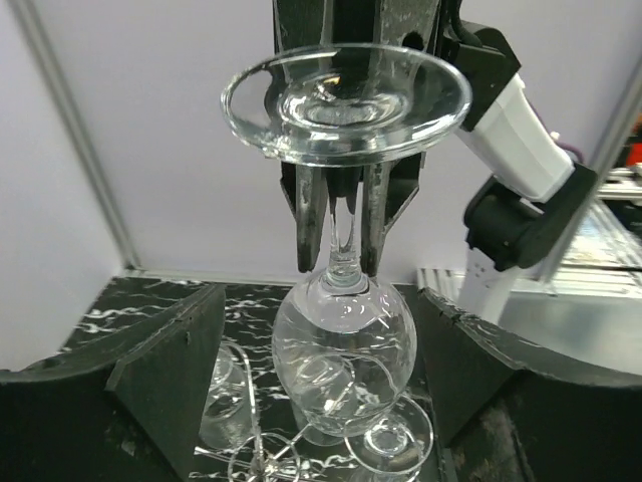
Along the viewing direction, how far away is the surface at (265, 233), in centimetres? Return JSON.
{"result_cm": 93.1}
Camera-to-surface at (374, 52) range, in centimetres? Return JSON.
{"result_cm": 13.1}
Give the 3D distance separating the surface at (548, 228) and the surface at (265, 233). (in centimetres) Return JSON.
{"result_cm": 63.6}
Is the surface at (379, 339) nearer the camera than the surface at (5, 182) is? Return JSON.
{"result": true}
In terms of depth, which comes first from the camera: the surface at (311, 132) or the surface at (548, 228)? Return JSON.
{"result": "surface at (311, 132)"}
